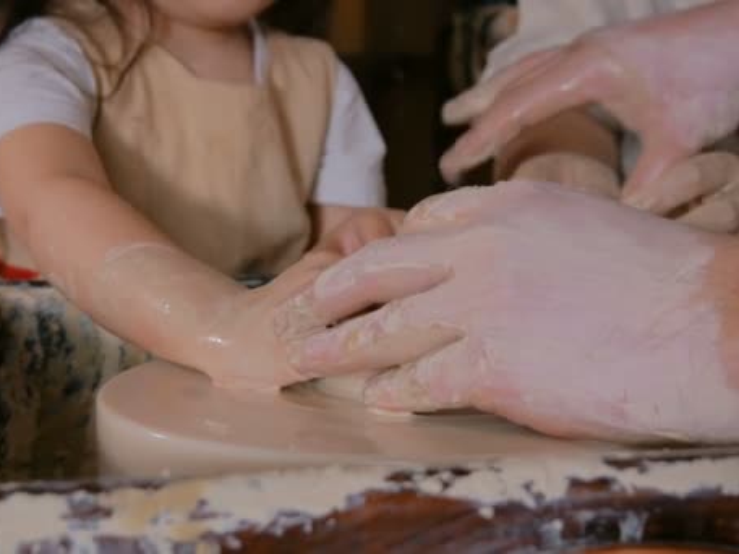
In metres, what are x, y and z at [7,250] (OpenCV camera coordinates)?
(-0.46, -0.03, 1.30)

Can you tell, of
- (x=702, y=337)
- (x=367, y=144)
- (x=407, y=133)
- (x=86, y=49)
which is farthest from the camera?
(x=407, y=133)

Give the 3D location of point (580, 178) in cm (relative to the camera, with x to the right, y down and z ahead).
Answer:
(20, -9, 98)

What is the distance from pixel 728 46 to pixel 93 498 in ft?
2.30

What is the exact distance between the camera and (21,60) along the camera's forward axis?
3.52 ft

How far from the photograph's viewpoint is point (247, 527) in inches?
16.3

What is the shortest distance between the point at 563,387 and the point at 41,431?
0.48 m

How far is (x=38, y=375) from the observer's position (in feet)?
2.80

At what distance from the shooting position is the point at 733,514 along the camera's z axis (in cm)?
43

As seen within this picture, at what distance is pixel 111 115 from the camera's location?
3.72 feet

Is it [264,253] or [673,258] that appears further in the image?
[264,253]

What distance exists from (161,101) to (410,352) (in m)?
0.68

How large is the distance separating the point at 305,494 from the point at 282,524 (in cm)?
1

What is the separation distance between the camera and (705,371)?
0.52 meters

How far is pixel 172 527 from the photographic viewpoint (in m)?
0.41

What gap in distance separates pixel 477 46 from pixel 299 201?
3.76 ft

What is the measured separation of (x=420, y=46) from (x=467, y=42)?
873 millimetres

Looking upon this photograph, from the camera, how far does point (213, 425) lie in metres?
0.59

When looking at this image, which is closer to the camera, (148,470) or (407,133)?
(148,470)

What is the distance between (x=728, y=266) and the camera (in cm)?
54

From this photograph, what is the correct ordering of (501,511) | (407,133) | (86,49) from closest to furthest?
1. (501,511)
2. (86,49)
3. (407,133)

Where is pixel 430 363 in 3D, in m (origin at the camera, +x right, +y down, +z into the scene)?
(0.03, 0.05, 0.58)
